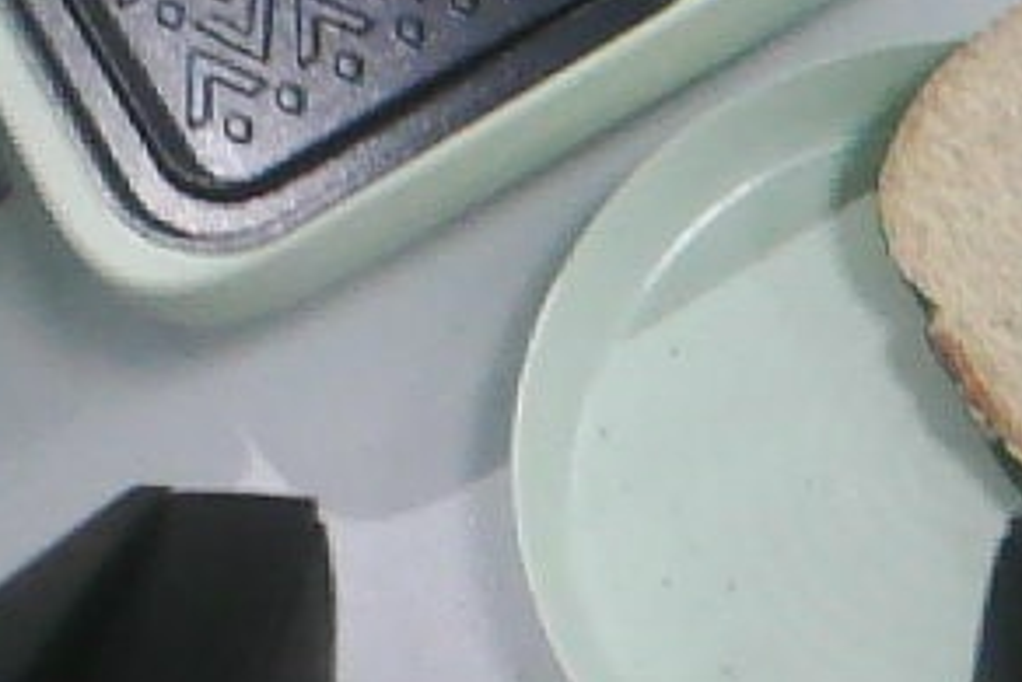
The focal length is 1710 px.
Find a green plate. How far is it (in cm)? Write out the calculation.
Position in the image: (768, 501)
Opposite edges: (530, 571), (1012, 481)
Size in the image = √((1012 − 530)² + (571 − 481)²) = 490 px
Real size ≈ 10.0 cm
Distance from the camera = focal length × real size / size in the image = 1710 × 10.0 / 490 = 34.9 cm
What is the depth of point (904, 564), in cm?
34.7
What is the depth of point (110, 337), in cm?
39.0
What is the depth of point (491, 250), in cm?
38.9
